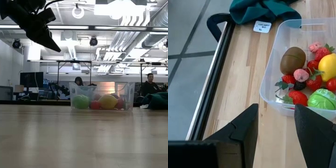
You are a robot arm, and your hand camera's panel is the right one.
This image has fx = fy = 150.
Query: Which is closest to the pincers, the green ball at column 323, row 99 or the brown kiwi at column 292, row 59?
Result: the green ball
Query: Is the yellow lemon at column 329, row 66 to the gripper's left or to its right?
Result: right
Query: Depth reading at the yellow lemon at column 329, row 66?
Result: about 28.2 cm
